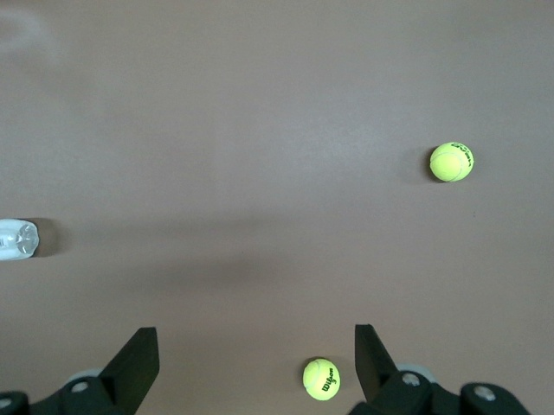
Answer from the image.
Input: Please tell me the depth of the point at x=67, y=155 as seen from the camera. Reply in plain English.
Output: In this image, the depth of the point at x=67, y=155 is roughly 61.4 centimetres.
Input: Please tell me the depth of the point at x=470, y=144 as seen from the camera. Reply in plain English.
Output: In this image, the depth of the point at x=470, y=144 is roughly 59.6 centimetres.
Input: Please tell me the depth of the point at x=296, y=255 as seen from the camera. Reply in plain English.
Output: In this image, the depth of the point at x=296, y=255 is roughly 62.4 centimetres.
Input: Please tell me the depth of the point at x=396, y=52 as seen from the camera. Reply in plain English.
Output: In this image, the depth of the point at x=396, y=52 is roughly 58.2 centimetres.
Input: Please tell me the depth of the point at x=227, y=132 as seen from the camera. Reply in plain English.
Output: In this image, the depth of the point at x=227, y=132 is roughly 60.4 centimetres.
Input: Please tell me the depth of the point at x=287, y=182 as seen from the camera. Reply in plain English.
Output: In this image, the depth of the point at x=287, y=182 is roughly 61.1 centimetres.
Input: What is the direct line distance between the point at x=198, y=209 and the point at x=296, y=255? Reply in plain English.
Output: The distance separating the point at x=198, y=209 and the point at x=296, y=255 is roughly 20.0 centimetres.
